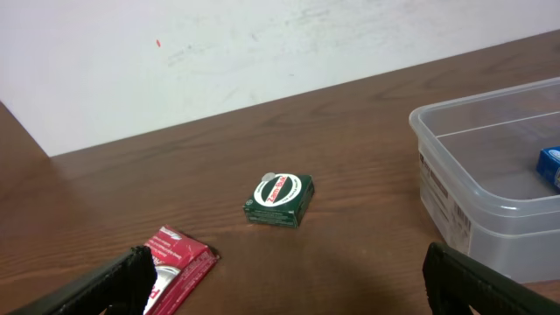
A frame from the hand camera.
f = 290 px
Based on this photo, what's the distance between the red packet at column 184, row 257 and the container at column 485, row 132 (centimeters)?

31.3

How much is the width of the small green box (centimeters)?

6.6

